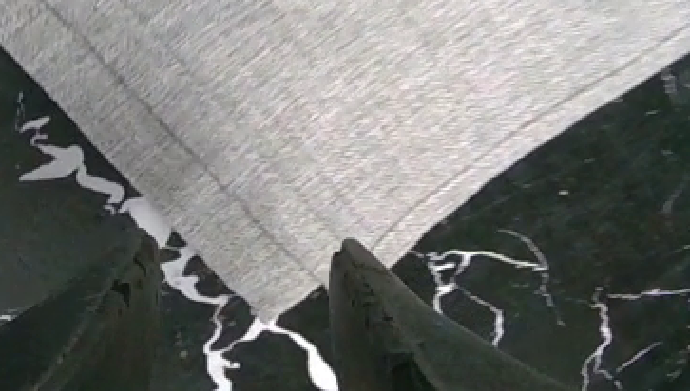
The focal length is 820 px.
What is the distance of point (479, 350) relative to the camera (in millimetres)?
96

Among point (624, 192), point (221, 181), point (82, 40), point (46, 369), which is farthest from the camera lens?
point (624, 192)

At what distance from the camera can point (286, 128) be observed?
0.589 ft

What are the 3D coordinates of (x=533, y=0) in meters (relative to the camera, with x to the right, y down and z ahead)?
(0.041, -0.043, 0.186)

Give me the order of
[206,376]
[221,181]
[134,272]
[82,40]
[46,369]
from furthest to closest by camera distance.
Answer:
[206,376] > [221,181] > [82,40] > [134,272] > [46,369]

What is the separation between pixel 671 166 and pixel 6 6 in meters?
0.184

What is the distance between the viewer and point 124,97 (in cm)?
16.0

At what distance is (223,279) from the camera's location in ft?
0.632

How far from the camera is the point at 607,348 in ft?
0.924

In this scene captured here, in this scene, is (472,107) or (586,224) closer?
(472,107)

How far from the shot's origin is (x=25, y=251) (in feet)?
0.568

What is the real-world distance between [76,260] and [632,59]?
14.1cm

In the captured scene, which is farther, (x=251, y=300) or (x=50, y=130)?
(x=251, y=300)

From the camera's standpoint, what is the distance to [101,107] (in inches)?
6.29

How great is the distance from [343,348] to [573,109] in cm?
11.3

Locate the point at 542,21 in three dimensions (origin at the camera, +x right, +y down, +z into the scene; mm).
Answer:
(44, -40, 190)

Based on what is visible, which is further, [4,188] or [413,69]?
[413,69]

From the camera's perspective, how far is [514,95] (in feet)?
0.654

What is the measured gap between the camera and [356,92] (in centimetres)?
18.2

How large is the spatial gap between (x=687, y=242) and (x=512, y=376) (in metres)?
0.199

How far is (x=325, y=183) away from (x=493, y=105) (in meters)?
0.044

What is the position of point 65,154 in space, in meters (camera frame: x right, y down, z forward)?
(-0.058, -0.008, 0.164)

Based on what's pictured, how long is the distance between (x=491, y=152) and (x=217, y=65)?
0.076m
